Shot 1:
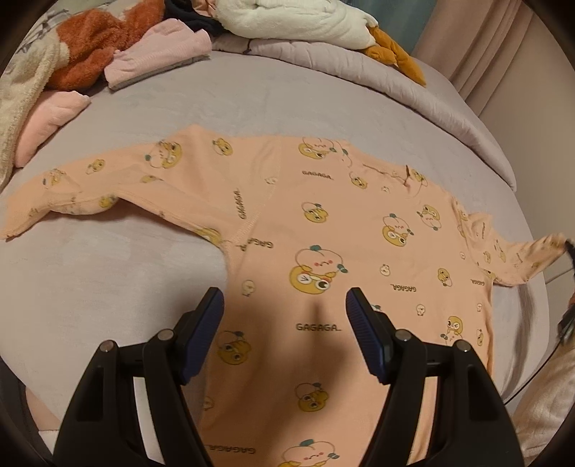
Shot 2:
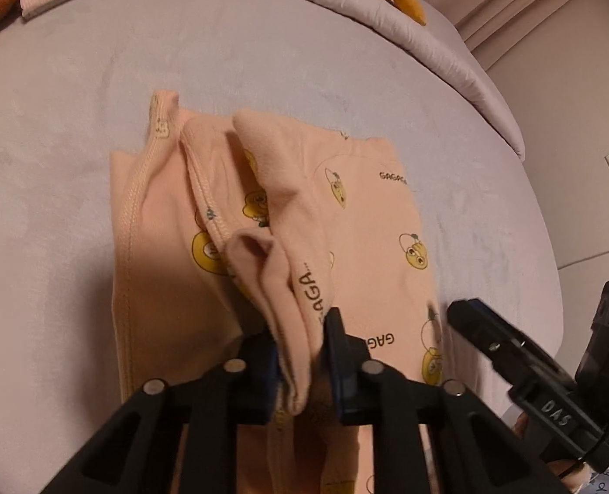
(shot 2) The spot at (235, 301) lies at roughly 4.9in from the camera.
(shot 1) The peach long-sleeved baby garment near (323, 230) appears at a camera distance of 8.0in.
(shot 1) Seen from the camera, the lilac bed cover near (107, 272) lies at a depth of 5.3in.
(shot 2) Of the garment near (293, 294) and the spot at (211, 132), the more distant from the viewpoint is the spot at (211, 132).
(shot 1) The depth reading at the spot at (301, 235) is 7.6in.
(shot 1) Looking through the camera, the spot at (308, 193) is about 8.8in away.
